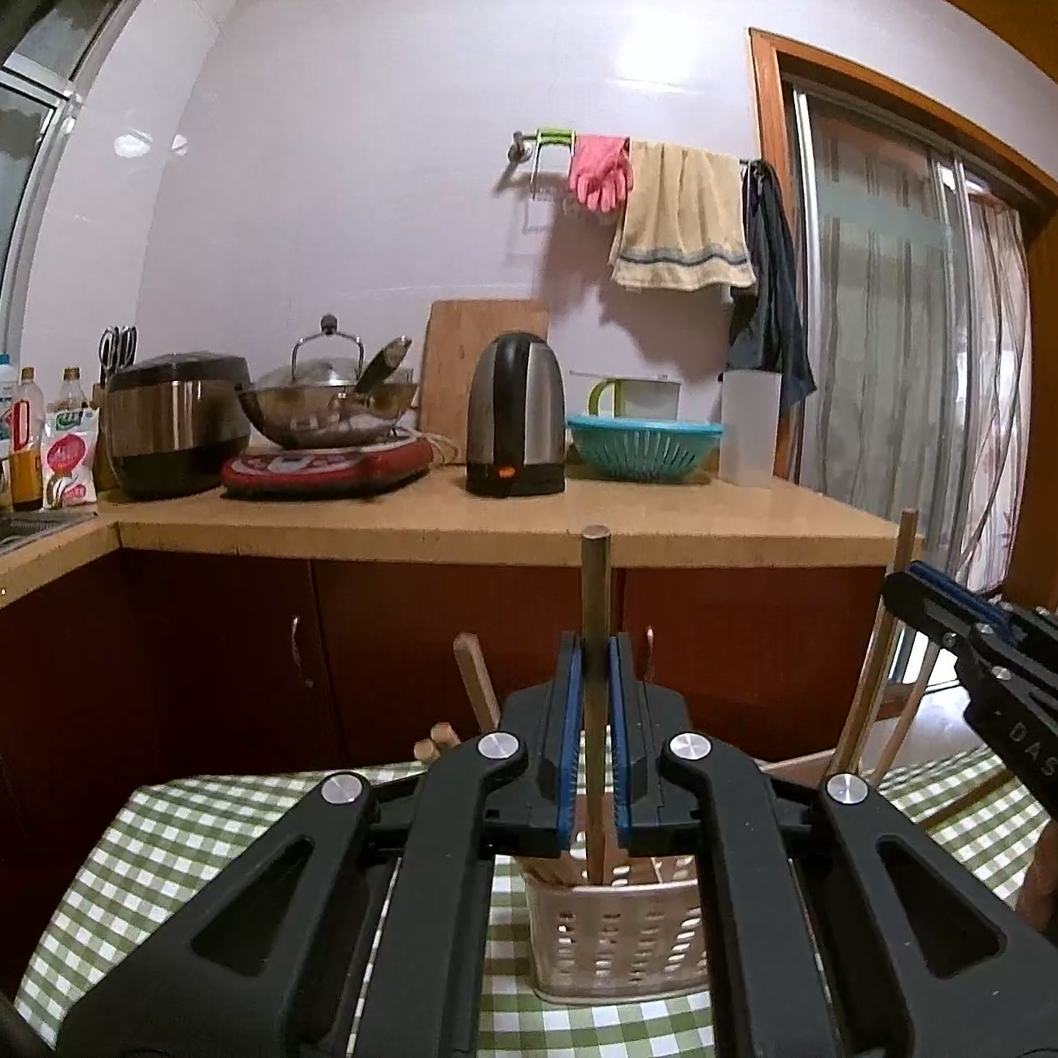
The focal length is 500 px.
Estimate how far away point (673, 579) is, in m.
0.569
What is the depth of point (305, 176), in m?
0.858
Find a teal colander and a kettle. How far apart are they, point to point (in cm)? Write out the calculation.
Teal colander: pixel (630, 449), depth: about 83.0 cm
Kettle: pixel (517, 395), depth: about 64.7 cm
Offset in the image plane: about 16.9 cm
Depth offset = 83.0 - 64.7 = 18.3 cm
Total distance = sqrt(offset in the image plane^2 + depth offset^2) = sqrt(16.9^2 + 18.3^2) = 24.9 cm
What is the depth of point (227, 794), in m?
0.319
